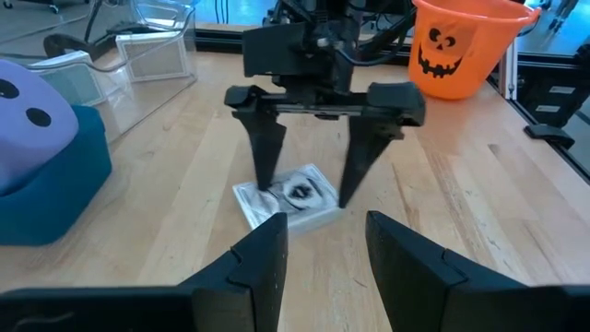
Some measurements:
Your fingertips get to the purple die near [38, 116] if you move the hand twenty-one centimetres left, two centimetres up and thirteen centimetres forward.
